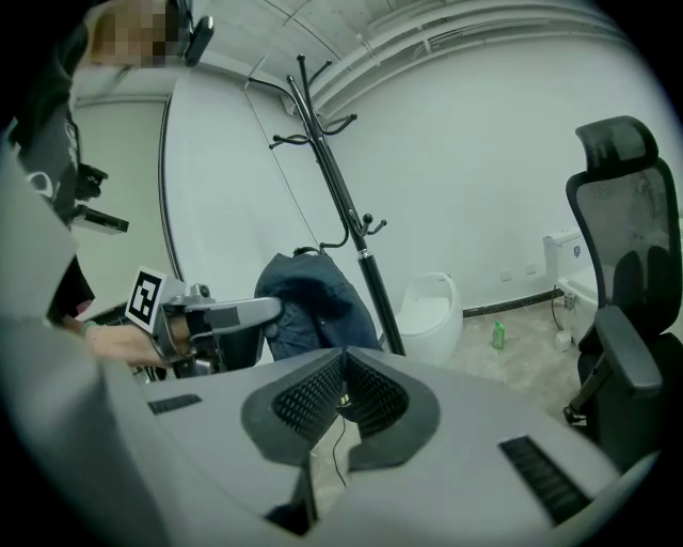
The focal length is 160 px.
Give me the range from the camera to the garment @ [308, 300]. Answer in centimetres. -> Approximately 17.5 cm.
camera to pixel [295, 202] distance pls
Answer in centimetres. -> Estimated at 109.3 cm.
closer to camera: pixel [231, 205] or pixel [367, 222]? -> Closer: pixel [367, 222]
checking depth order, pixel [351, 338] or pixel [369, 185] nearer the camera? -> Pixel [351, 338].
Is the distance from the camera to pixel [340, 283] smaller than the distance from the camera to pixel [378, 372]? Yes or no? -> No.
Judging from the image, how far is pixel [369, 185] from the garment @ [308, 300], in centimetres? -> About 165.1 cm apart.
